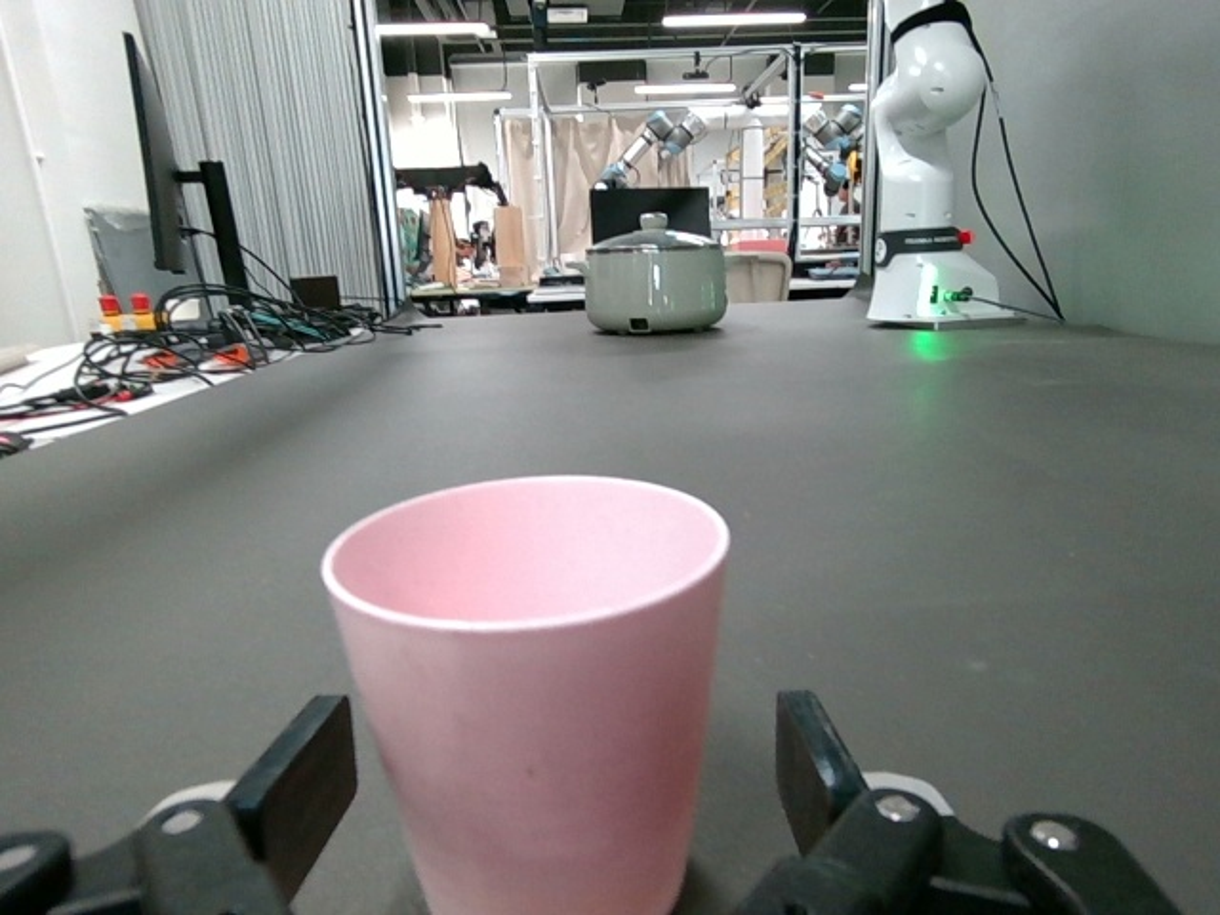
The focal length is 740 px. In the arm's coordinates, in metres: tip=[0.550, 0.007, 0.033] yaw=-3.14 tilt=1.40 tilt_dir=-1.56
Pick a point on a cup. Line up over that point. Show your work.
Cup: at (534, 668)
Spot straight below the gripper: (579, 847)
Gap right in the picture ≈ 0.002 m
Gap up in the picture ≈ -0.049 m (as if seen from straight overhead; perspective puts the point's pixel above the landing spot)
Picture right, in the arm's axes = (cos(yaw), sin(yaw)) = (cos(-3.14), sin(-3.14)) = (-1.000, -0.002)
Picture up, in the arm's axes = (-sin(yaw), cos(yaw)) = (0.002, -1.000)
Move = gap right · picture right + gap up · picture up = 0.002 · (-1.000, -0.002) + (-0.049) · (0.002, -1.000) = (-0.002, 0.049) m
Goal = tip + move = (0.550, 0.007) + (-0.002, 0.049) = (0.548, 0.056) m
Length of the move = √((-0.002)² + 0.049²) = 0.049 m
Lined up before moving (within 0.02 m)? 0.049 ≥ 0.02, so no
